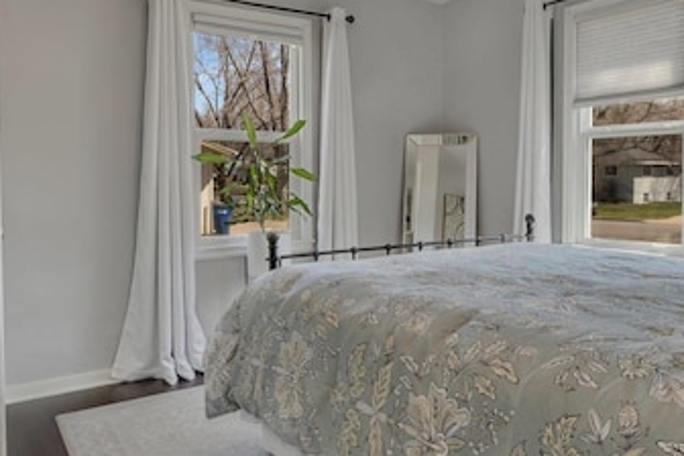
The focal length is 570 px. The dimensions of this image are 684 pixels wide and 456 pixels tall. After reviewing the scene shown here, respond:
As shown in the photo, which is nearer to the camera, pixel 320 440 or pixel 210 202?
pixel 320 440

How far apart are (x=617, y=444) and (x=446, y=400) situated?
44 cm

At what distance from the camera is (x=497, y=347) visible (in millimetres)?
1301

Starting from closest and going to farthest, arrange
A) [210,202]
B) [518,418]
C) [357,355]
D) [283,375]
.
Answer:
1. [518,418]
2. [357,355]
3. [283,375]
4. [210,202]

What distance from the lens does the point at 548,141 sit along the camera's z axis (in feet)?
12.1

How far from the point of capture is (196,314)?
378cm

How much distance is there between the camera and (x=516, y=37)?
3.95 metres

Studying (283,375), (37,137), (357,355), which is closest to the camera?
(357,355)

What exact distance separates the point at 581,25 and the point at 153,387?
3423 mm

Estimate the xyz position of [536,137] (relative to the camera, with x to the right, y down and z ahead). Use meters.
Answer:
(1.30, -0.60, 3.69)

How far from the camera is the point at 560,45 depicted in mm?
3633

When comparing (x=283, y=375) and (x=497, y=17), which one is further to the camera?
(x=497, y=17)

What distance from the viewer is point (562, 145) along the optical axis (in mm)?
3690

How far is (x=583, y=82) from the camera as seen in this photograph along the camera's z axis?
356cm

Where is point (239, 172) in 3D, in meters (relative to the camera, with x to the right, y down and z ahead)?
(-0.68, -0.39, 3.92)

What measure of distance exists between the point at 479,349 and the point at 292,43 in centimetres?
315

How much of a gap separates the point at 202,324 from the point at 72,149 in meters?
1.34

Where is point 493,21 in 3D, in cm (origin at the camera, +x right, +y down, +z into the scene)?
(115, -155, 414)

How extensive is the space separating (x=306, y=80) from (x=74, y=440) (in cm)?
257

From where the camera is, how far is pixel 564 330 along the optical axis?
1.28 m

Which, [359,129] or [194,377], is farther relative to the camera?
[359,129]

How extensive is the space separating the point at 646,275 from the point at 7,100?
3.24 metres

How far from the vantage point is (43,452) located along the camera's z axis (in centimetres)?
266
